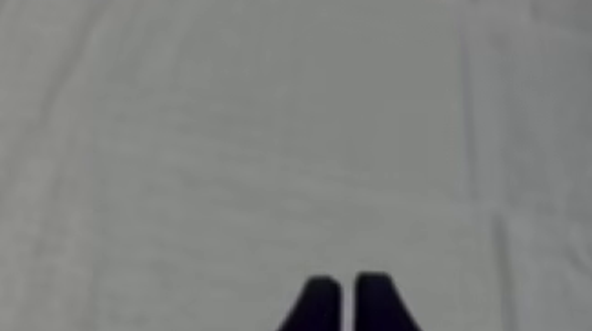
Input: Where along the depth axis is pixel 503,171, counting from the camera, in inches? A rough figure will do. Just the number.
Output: 15
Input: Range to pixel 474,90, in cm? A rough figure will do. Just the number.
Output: 41
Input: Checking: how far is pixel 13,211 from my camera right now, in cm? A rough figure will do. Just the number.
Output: 31
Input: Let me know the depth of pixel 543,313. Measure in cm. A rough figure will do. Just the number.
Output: 31
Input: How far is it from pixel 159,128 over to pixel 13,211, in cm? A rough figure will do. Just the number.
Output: 9
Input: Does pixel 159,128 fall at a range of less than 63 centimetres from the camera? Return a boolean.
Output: true
